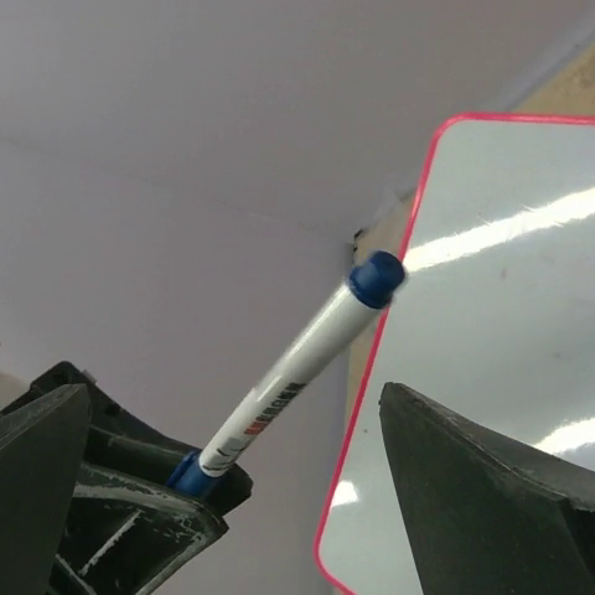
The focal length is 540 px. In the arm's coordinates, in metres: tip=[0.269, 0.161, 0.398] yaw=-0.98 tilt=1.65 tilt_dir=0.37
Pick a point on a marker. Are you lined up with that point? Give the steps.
Marker: pixel (298, 372)
Spot straight below the gripper: (248, 404)
Offset right in the image ≈ 0.022 m
Offset up in the image ≈ -0.009 m (measured parallel to the ground, though from here the point appears above the landing spot)
Image right, in the arm's axes = (cos(yaw), sin(yaw)) = (cos(-0.98), sin(-0.98)) = (0.557, -0.830)
Image up, in the arm's axes = (-sin(yaw), cos(yaw)) = (0.830, 0.557)
Move = offset right × image right + offset up × image up = 0.022 × (0.557, -0.830) + (-0.009) × (0.830, 0.557) = (0.005, -0.023) m
Target = tip + move = (0.269, 0.161) + (0.005, -0.023) = (0.274, 0.138) m
Length of the move = √(0.005² + (-0.023)²) = 0.024 m
Lined up (within 0.02 m)? 0.024 ≥ 0.02, so no
